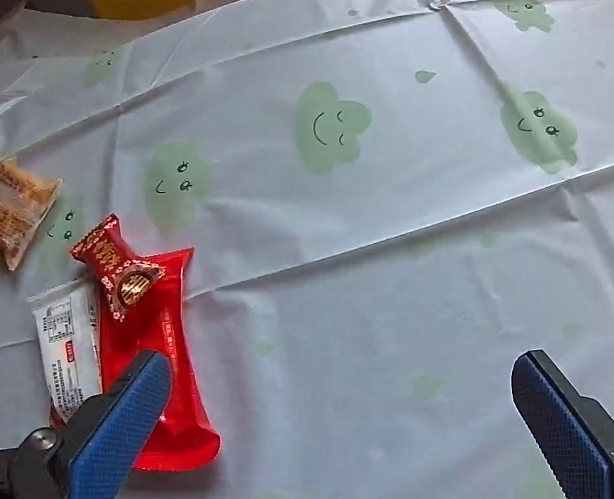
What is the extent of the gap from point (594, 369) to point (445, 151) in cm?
13.6

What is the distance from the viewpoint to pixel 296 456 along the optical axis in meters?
0.16

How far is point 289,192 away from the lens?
0.22 meters

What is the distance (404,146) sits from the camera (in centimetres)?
21.4

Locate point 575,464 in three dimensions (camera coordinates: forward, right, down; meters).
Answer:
(0.065, 0.056, 0.047)

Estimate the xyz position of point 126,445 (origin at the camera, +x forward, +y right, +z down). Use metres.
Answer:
(0.084, -0.044, 0.047)

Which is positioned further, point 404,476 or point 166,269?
point 166,269

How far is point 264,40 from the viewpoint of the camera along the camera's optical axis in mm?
274

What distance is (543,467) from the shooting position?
13.4 cm

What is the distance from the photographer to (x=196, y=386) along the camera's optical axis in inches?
6.82

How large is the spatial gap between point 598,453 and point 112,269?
207mm

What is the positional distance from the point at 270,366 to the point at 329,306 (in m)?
0.04

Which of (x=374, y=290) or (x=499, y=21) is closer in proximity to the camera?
(x=374, y=290)

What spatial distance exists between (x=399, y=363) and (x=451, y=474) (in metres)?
0.05

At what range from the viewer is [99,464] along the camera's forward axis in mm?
71

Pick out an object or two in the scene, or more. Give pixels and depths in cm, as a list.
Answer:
- long red pack (183, 399): 16.9 cm
- white pack (67, 353): 19.2 cm
- small red candy (118, 266): 19.2 cm
- orange pack (13, 208): 23.6 cm

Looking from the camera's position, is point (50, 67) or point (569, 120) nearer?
point (569, 120)

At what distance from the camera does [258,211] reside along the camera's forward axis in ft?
0.71
